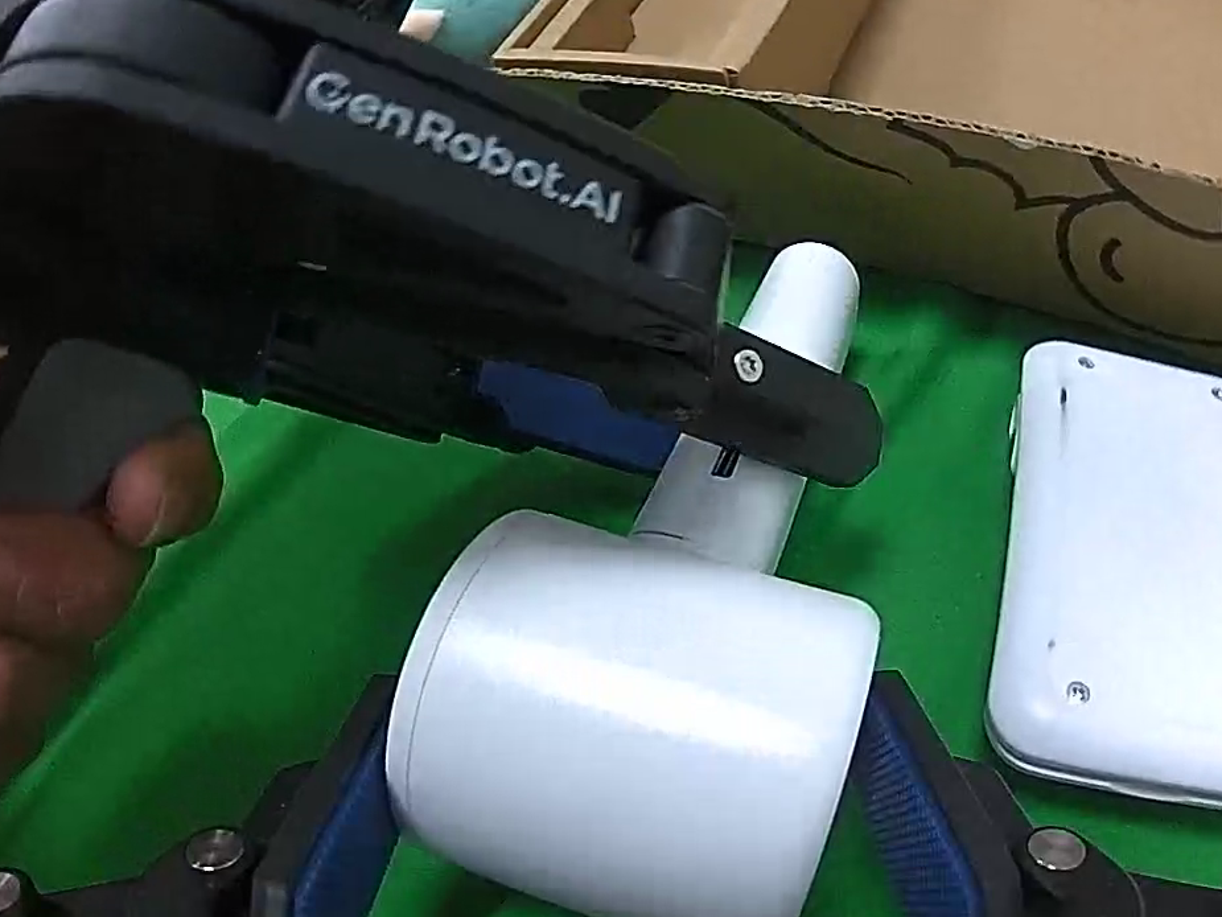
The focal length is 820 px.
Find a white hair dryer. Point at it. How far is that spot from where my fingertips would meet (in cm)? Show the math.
Where the fingertips would meet: at (638, 700), depth ≈ 12.9 cm
White hair dryer: at (621, 727), depth ≈ 9.8 cm
Forward = object depth − fingertip depth = 9.8 − 12.9 = -3.1 cm
Right of the fingertips ≈ -0.2 cm
Down from the fingertips ≈ -0.5 cm
Distance = √(forward² + right² + down²) = √((-3.1)² + (-0.2)² + (-0.5)²) = 3.1 cm
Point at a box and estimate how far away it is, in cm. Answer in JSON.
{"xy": [1150, 53], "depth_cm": 23.0}
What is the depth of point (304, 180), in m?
0.062
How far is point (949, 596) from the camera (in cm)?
15.9
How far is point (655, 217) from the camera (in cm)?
7.9
